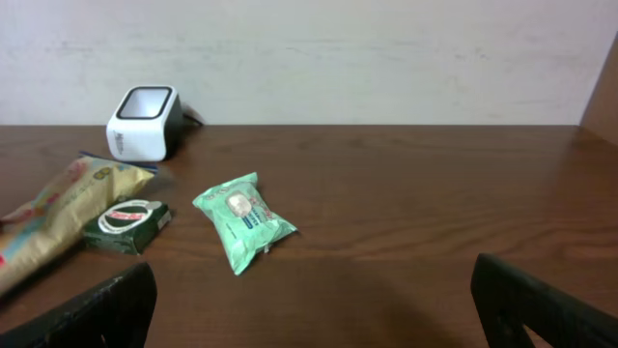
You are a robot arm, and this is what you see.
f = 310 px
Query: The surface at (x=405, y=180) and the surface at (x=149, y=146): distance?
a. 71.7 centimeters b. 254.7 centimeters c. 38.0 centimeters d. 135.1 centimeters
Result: c.
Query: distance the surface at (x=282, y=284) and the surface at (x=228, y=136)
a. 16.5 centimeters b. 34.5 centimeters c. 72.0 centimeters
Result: b.
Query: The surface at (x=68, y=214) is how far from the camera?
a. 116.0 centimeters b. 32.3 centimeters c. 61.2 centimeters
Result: b.
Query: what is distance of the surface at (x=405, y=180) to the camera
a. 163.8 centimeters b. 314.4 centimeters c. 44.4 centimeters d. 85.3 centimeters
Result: c.
